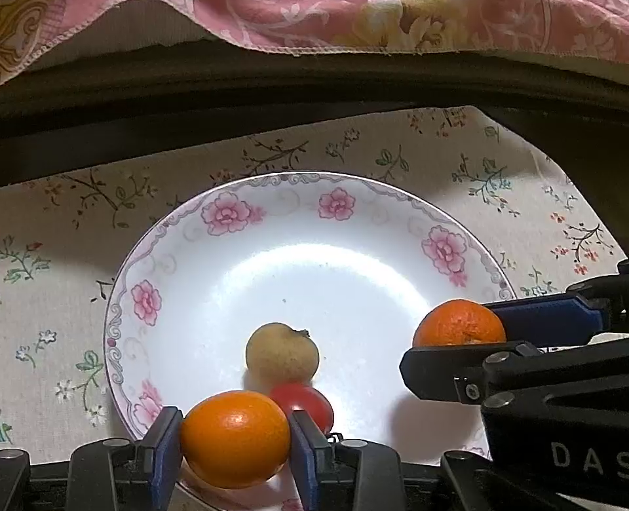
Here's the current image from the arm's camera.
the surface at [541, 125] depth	33.3 cm
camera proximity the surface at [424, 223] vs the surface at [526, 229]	The surface at [424, 223]
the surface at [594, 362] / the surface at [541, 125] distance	28.9 cm
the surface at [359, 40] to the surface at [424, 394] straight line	17.9 cm
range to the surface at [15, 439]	17.0 cm
